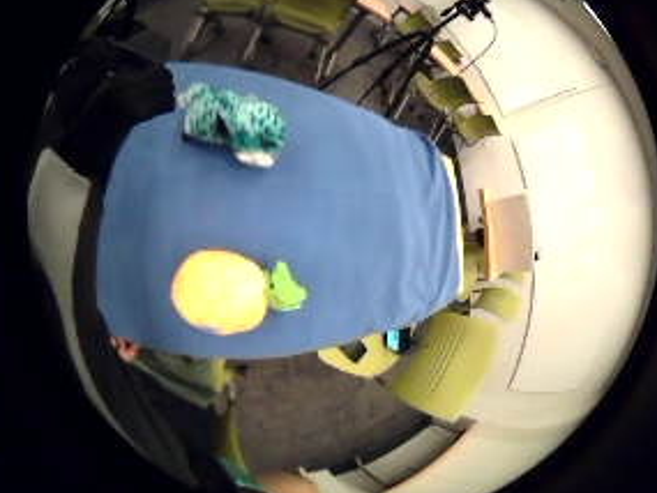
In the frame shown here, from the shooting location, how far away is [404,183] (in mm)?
353

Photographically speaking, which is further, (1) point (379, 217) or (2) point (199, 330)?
(1) point (379, 217)

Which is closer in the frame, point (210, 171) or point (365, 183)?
point (210, 171)

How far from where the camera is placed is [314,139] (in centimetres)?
26.3

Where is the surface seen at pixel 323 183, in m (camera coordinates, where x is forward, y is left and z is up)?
(0.268, 0.008, 0.101)

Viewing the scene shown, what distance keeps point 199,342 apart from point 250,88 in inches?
15.67

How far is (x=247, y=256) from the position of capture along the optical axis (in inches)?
8.52

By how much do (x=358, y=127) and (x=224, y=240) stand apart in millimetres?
322

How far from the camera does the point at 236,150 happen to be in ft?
0.60

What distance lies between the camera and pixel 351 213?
0.944 ft

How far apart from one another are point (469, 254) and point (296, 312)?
63.03 inches

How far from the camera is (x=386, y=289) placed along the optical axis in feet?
1.03

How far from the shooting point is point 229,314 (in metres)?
0.14

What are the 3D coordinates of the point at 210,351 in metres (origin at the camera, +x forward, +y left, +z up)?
(0.190, 0.162, -0.145)

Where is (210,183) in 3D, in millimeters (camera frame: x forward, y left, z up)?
(195, 157, 80)

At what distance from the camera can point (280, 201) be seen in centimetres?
23.7

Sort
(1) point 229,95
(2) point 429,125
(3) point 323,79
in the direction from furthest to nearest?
(2) point 429,125
(3) point 323,79
(1) point 229,95

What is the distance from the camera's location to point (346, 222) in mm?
283

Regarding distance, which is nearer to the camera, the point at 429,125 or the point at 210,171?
the point at 210,171

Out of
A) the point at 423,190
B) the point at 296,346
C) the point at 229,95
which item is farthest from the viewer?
the point at 423,190

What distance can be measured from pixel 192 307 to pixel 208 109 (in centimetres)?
21.7

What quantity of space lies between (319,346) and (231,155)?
1.039 ft

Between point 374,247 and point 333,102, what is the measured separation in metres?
0.31
